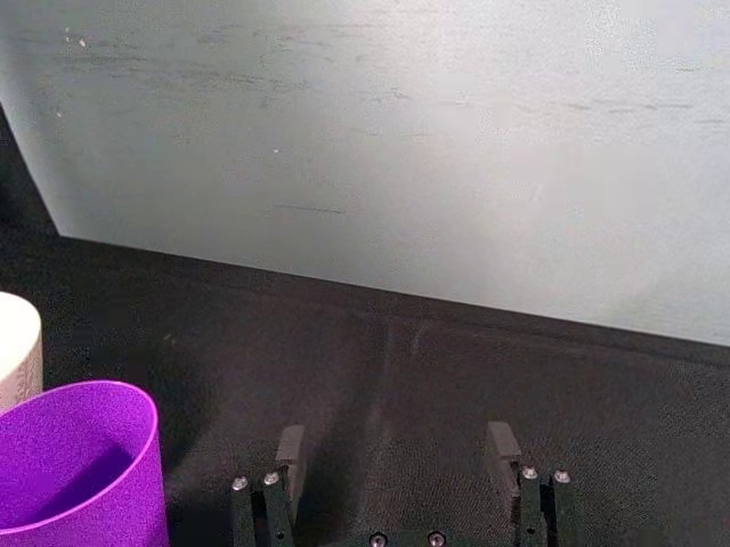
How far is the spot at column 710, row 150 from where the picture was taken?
561 mm.
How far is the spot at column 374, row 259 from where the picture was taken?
753 mm.
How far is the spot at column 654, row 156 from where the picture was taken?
579 mm.
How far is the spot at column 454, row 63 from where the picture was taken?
587 mm.
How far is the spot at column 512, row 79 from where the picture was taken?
579 mm.
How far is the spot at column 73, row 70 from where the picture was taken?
734 mm.
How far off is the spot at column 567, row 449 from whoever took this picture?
273 mm.
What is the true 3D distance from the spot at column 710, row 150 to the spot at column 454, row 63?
341 mm or so.
